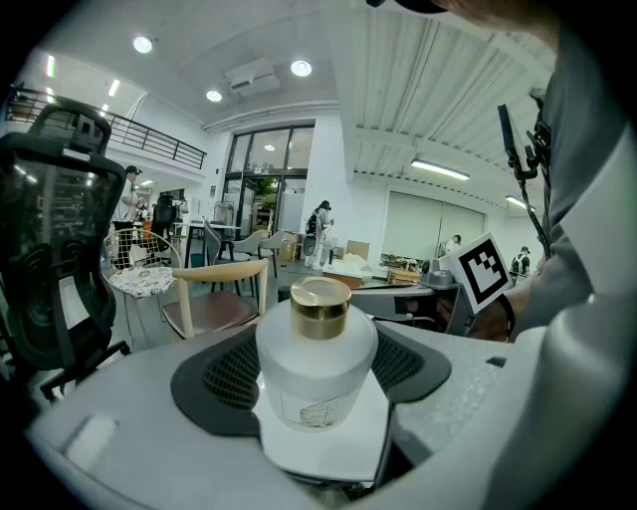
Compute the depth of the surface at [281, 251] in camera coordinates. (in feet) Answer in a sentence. The surface at [281, 251] sits about 12.3 feet away.
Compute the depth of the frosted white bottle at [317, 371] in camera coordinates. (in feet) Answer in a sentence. The frosted white bottle at [317, 371] sits about 0.2 feet away.
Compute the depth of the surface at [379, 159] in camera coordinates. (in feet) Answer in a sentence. The surface at [379, 159] sits about 9.5 feet away.
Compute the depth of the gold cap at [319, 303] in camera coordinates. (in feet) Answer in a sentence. The gold cap at [319, 303] sits about 0.2 feet away.
